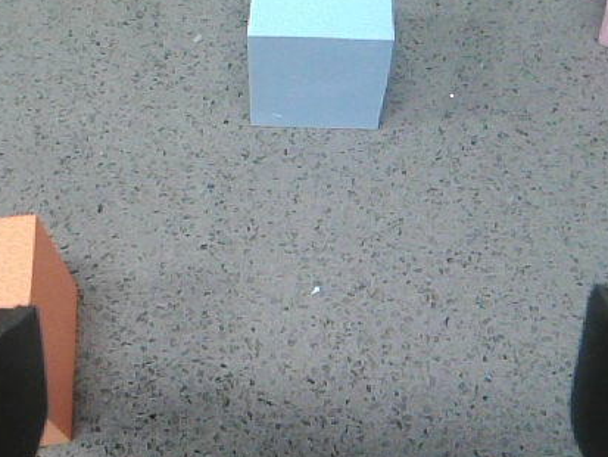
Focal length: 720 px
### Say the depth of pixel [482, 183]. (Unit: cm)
Estimated at 32.2 cm.

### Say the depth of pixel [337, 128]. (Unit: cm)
Estimated at 33.4 cm.

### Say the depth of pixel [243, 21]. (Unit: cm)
Estimated at 36.4 cm.

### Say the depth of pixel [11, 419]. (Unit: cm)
Estimated at 9.1 cm.

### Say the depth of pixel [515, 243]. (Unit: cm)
Estimated at 30.9 cm.

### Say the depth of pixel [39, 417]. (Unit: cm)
Estimated at 9.8 cm.

